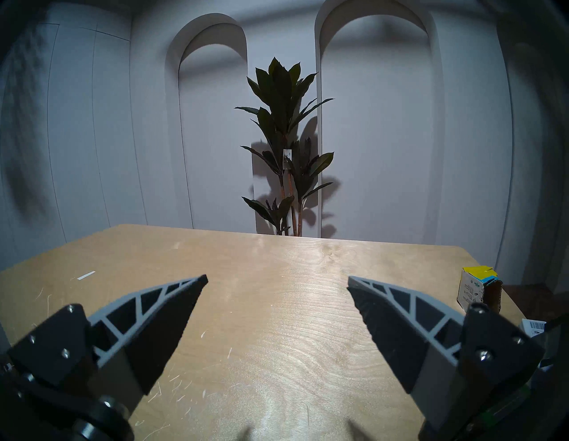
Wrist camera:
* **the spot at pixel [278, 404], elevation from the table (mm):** 0
